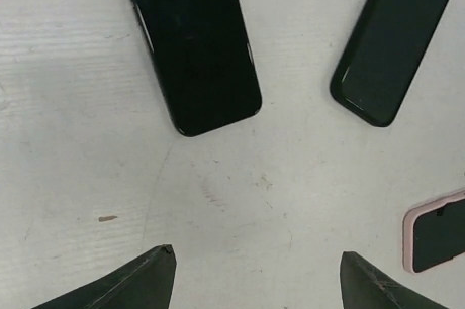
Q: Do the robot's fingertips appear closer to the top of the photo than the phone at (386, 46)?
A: No.
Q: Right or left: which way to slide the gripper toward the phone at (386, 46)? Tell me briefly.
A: Pretty sure it's right.
